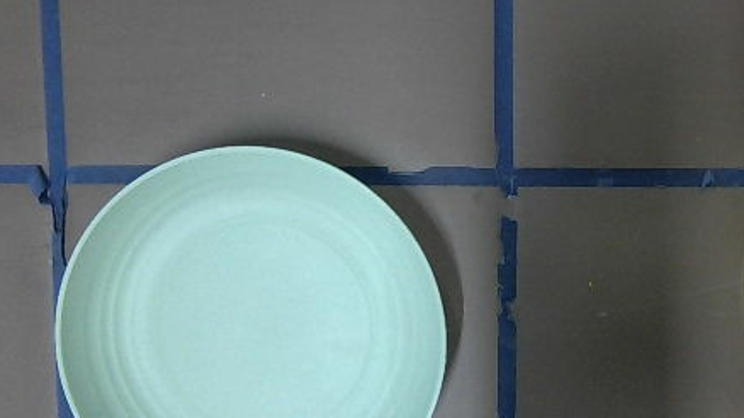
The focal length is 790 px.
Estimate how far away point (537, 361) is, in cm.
43.1
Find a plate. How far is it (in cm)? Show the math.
Pixel: (247, 294)
Edge pixels: (56, 339), (443, 328)
Span in pixels = √((443 − 56)² + (339 − 328)²) = 387 px
Actual span ≈ 20.0 cm
Depth = focal length × actual span / span in pixels = 790 × 20.0 / 387 = 40.8 cm
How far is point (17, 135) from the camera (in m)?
0.42
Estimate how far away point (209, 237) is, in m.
0.42
